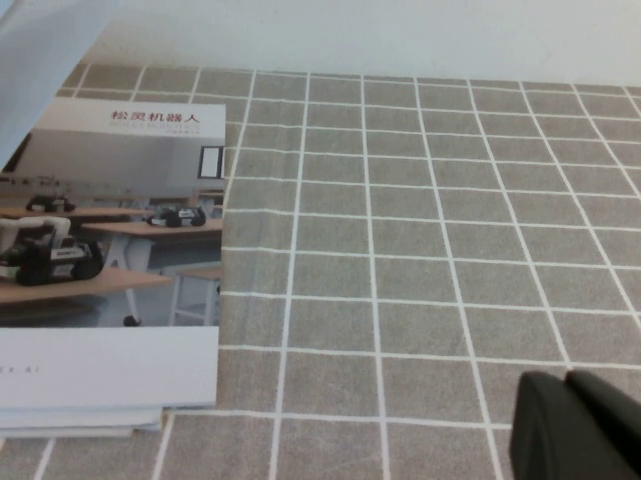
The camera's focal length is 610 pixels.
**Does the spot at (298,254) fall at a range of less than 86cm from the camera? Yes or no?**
yes

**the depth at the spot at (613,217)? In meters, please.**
approx. 0.408m

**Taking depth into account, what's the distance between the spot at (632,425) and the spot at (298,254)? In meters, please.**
approx. 0.278m

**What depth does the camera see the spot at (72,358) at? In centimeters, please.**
approx. 28.8cm

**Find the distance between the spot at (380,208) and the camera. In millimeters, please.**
approx. 403mm

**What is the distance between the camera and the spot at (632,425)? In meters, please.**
approx. 0.093m

